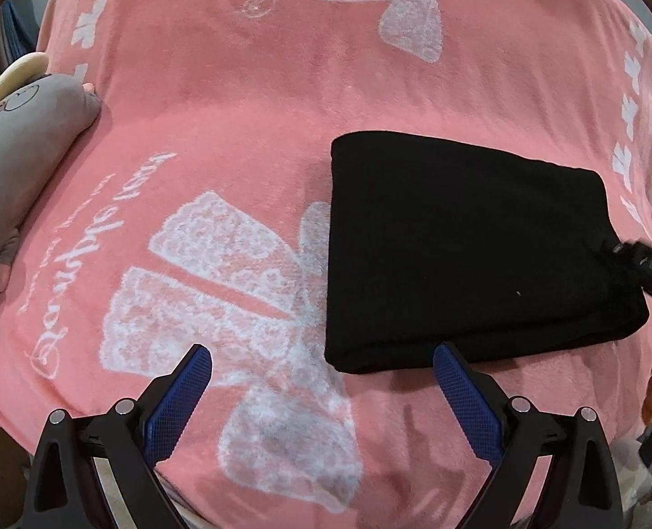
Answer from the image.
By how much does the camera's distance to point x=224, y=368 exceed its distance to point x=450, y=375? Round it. 0.08 m
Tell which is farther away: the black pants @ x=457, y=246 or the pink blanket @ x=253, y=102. The pink blanket
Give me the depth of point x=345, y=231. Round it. 0.20 m
